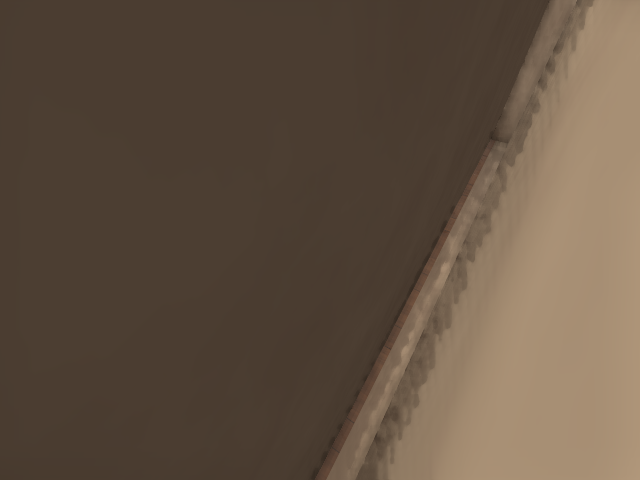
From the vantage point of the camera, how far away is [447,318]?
42.9cm

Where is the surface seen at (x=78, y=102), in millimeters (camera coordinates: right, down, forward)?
(-72, -41, 94)

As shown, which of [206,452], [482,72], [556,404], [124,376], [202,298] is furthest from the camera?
[482,72]

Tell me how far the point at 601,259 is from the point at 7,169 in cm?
15.1

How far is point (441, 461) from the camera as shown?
0.411ft

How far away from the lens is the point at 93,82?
95mm

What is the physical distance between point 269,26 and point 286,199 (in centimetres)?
10.2

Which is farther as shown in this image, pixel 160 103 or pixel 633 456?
pixel 160 103

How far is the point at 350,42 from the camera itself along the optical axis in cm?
20.8

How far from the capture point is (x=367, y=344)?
98.0cm

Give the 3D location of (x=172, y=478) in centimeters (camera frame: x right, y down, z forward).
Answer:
(-11.2, 18.0, 23.9)

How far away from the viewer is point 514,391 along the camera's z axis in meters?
0.085

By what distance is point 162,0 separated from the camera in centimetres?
10.2

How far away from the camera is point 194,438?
0.244 metres

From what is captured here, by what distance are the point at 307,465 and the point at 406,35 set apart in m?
1.046

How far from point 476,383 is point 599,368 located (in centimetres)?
8.3

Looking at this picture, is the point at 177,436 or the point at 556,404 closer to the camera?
the point at 556,404

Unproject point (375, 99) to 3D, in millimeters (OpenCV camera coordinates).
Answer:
(49, -124, 280)

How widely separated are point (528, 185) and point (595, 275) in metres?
0.208

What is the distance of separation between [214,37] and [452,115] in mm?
632

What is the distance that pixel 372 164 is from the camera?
34.3 centimetres

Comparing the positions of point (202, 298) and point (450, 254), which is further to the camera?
point (450, 254)

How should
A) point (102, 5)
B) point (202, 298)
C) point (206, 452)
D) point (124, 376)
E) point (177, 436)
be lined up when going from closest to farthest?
point (102, 5)
point (124, 376)
point (202, 298)
point (177, 436)
point (206, 452)
